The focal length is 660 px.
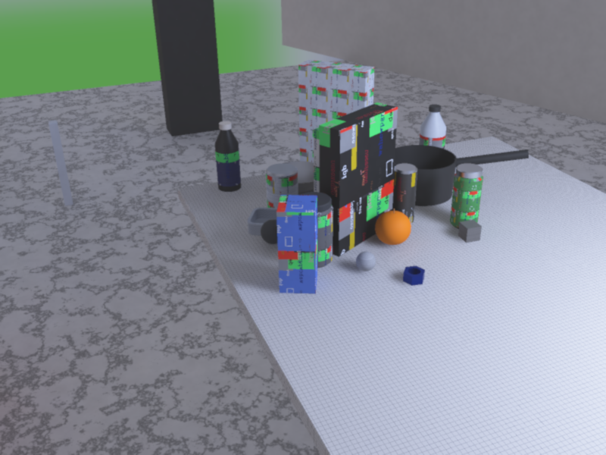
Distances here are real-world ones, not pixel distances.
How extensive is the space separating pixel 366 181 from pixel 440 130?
41.5 centimetres

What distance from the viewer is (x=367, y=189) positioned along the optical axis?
54.23 inches

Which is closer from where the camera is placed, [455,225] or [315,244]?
[315,244]

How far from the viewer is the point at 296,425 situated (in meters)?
2.08

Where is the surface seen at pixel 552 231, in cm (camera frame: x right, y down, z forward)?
(55.6, 0.9, 145.9)

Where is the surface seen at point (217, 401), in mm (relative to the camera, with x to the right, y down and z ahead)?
(-286, 579, 2181)

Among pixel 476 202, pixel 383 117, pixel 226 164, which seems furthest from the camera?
pixel 226 164

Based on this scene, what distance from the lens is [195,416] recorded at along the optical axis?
2.12 meters

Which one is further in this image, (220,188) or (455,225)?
(220,188)

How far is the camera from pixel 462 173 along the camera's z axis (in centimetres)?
141.4

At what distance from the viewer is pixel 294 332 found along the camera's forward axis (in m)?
1.14

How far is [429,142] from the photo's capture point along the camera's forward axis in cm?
169.6

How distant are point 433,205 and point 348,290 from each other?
435mm

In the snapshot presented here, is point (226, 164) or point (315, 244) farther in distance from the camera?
point (226, 164)

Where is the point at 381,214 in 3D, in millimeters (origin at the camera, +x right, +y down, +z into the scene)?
(174, -29, 1453)

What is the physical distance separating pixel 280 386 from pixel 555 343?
1291mm

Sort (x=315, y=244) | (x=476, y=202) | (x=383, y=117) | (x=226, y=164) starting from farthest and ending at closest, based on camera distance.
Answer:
(x=226, y=164) > (x=476, y=202) > (x=383, y=117) > (x=315, y=244)

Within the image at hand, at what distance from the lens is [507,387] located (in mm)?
1010

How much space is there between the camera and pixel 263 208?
4.988 ft

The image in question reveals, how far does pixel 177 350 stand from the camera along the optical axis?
2.42 m

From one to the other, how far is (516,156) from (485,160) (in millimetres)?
72

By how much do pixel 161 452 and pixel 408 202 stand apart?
1123 millimetres

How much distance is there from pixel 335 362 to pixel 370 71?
2.615 feet
